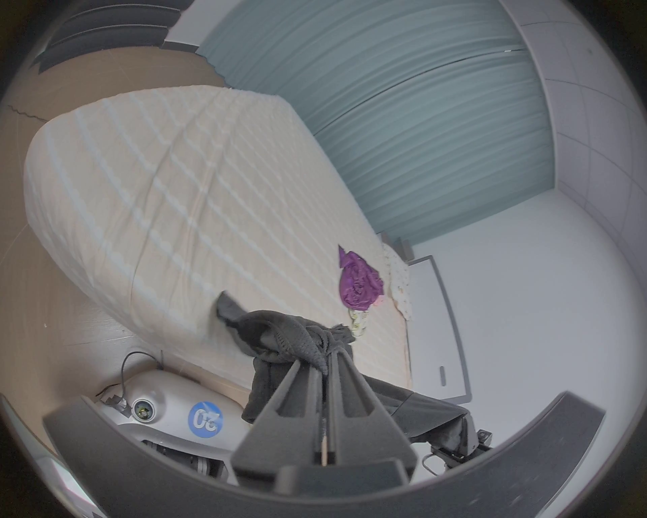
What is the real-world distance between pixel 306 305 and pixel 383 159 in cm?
159.7

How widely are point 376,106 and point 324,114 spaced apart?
0.459 m

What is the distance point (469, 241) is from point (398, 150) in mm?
1246

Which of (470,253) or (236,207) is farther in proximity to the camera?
(470,253)

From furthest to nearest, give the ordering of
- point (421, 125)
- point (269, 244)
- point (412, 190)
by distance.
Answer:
1. point (412, 190)
2. point (421, 125)
3. point (269, 244)

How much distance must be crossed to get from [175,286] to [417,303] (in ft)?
5.781

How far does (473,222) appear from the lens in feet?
5.557

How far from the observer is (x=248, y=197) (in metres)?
0.444

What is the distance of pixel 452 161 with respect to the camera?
133.5 cm

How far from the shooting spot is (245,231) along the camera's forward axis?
0.401 m

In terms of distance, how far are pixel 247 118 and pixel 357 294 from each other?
0.848 m

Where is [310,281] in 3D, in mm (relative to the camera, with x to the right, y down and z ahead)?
(-39, 71, 557)

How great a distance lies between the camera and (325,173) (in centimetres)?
108.2

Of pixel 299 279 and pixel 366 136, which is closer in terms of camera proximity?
pixel 299 279

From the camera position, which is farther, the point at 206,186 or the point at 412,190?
the point at 412,190

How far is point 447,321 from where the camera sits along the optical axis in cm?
123.0

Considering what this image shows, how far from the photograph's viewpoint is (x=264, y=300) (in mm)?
385

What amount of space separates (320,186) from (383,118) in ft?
3.432

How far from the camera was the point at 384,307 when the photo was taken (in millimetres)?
1119

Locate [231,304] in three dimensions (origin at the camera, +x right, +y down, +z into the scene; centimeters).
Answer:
(-16.6, 8.4, 29.3)

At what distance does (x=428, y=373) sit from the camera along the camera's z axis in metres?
1.050

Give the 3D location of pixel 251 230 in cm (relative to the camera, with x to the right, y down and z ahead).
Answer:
(-17.7, -7.0, 42.0)

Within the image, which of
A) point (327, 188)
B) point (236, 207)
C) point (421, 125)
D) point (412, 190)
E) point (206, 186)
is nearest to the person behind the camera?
point (206, 186)
